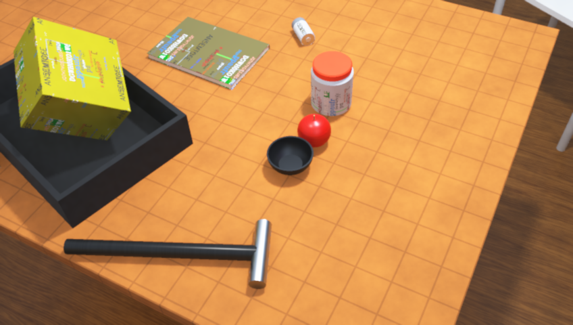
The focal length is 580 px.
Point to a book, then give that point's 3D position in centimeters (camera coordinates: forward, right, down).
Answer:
[209, 52], at (123.7, -16.5, -23.4)

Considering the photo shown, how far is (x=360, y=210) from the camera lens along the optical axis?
0.97 metres

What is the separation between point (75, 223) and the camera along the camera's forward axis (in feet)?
3.17

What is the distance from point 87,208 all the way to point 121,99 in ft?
0.65

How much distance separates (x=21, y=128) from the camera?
44.14 inches

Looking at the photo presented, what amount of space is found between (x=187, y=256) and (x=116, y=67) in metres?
0.38

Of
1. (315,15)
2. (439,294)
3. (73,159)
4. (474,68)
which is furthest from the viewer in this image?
(315,15)

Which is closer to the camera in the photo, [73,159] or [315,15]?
[73,159]

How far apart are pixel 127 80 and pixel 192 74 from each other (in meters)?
0.15

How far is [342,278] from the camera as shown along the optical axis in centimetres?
88.9

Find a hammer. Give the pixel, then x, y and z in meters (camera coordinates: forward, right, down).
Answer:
(186, 250), at (0.903, -0.155, 0.137)

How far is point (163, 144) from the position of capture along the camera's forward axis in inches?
40.32

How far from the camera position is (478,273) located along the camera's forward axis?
65.46 inches

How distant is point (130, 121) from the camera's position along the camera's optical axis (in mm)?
1124

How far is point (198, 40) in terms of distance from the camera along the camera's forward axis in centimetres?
126.6

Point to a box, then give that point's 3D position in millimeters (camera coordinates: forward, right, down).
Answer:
(69, 81), at (962, -359, -134)

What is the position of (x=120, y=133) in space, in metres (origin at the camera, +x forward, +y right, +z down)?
(1.103, -0.315, -0.055)

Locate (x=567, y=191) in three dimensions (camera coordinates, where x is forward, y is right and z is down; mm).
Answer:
(1841, 890, 91)

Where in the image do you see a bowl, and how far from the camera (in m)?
[290, 155], 1.051 m

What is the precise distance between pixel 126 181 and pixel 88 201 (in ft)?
0.24

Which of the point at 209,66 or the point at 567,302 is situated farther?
the point at 567,302
